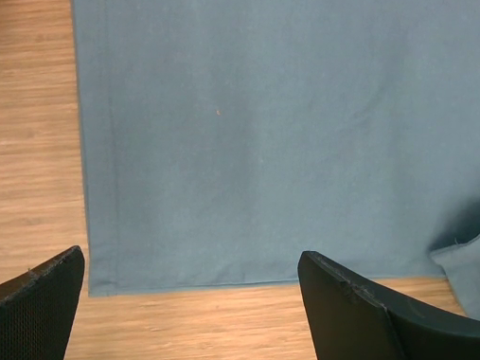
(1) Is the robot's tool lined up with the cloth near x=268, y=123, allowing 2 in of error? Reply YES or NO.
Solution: NO.
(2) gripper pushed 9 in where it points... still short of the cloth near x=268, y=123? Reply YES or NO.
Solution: NO.
